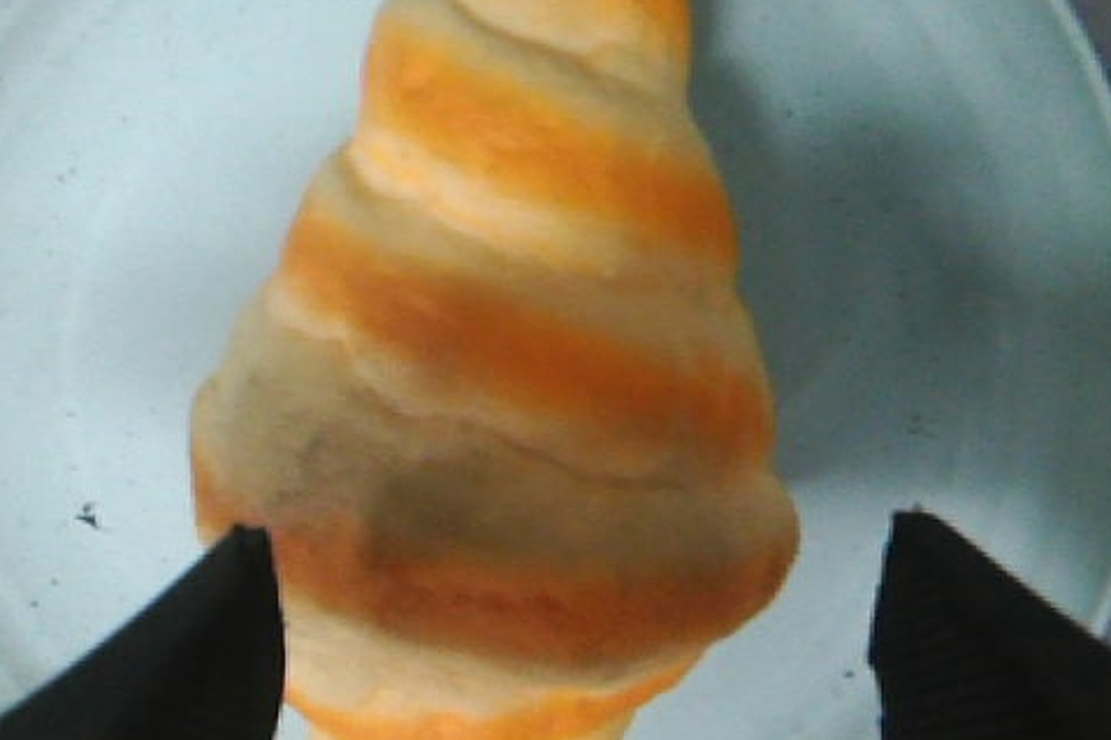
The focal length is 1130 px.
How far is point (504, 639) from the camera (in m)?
0.131
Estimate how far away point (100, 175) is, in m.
0.160
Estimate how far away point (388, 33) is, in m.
0.137
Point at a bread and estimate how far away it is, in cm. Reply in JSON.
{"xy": [485, 404], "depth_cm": 13.0}
